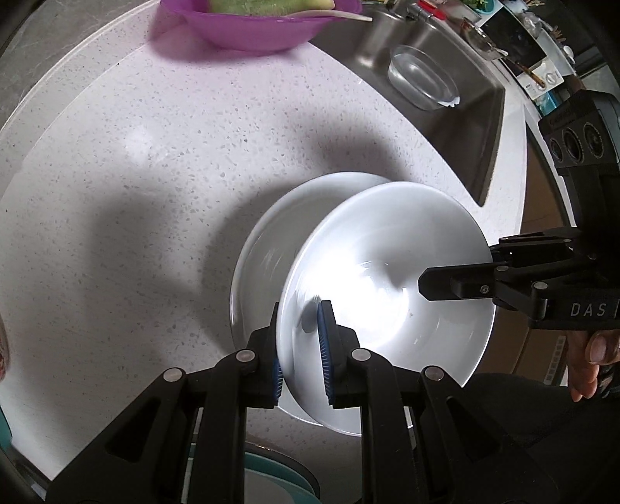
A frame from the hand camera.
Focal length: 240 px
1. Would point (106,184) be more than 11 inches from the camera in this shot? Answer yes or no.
no
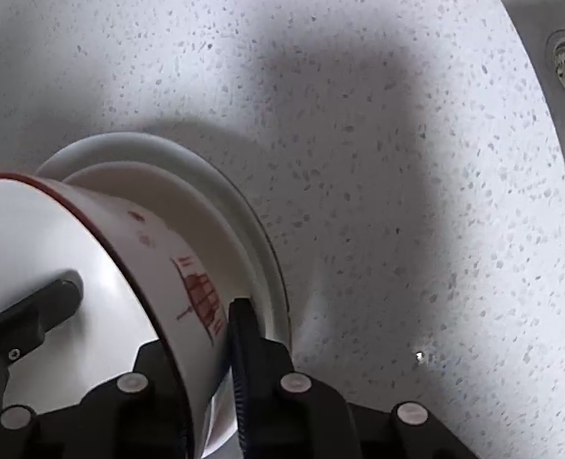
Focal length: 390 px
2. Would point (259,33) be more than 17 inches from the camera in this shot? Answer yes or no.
no
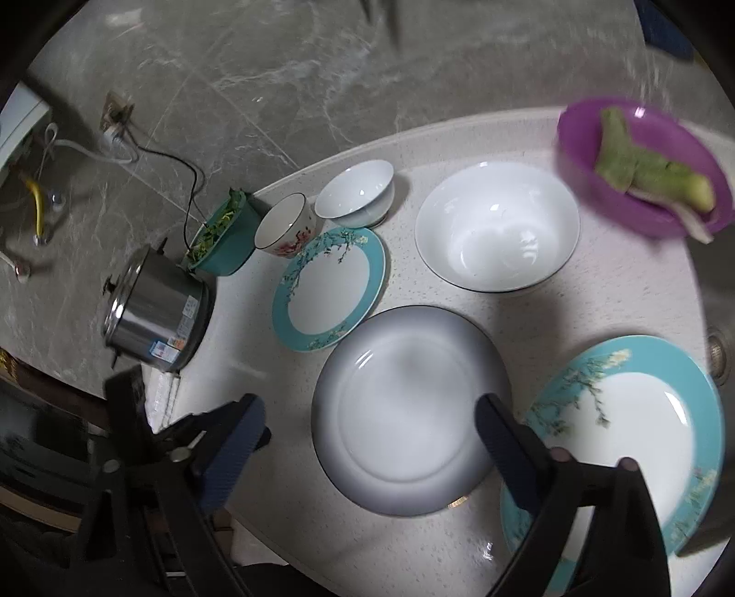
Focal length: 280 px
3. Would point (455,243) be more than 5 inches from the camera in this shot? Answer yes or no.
yes
